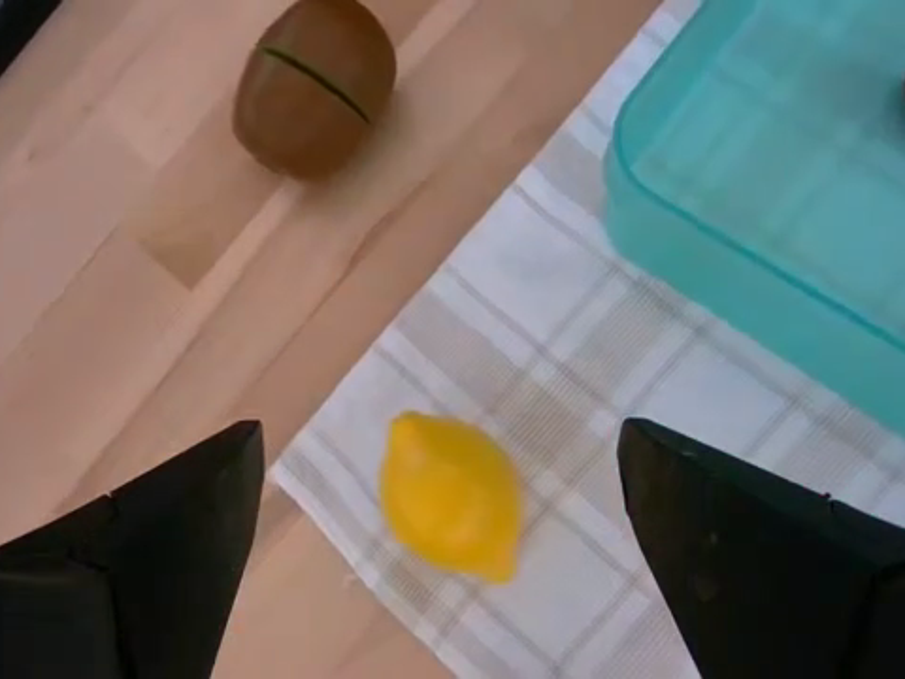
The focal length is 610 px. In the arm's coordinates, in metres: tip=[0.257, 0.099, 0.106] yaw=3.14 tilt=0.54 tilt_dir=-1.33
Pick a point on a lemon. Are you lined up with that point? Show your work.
Lemon: at (451, 495)
Where the gripper would land: (443, 453)
Error right in the picture ≈ 0.002 m
Error up in the picture ≈ -0.012 m
Picture right, in the arm's axes = (cos(yaw), sin(yaw)) = (cos(3.14), sin(3.14)) = (-1.000, 0.002)
Picture up, in the arm's axes = (-sin(yaw), cos(yaw)) = (-0.002, -1.000)
Move = error right · picture right + error up · picture up = 0.002 · (-1.000, 0.002) + (-0.012) · (-0.002, -1.000) = (-0.002, 0.012) m
Goal = tip + move = (0.257, 0.099) + (-0.002, 0.012) = (0.255, 0.111) m
Length of the move = √((-0.002)² + 0.012²) = 0.012 m
Lined up (within 0.02 m)? 0.012 < 0.02, so yes
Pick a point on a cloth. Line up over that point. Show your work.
Cloth: at (574, 378)
Where the gripper would land: (443, 453)
Error right in the picture ≈ 0.045 m
Error up in the picture ≈ 0.025 m
Picture right, in the arm's axes = (cos(yaw), sin(yaw)) = (cos(3.14), sin(3.14)) = (-1.000, 0.002)
Picture up, in the arm's axes = (-sin(yaw), cos(yaw)) = (-0.002, -1.000)
Move = error right · picture right + error up · picture up = 0.045 · (-1.000, 0.002) + 0.025 · (-0.002, -1.000) = (-0.045, -0.025) m
Goal = tip + move = (0.257, 0.099) + (-0.045, -0.025) = (0.212, 0.074) m
Length of the move = √((-0.045)² + (-0.025)²) = 0.051 m
Lined up before moving (within 0.02 m)? 0.051 ≥ 0.02, so no
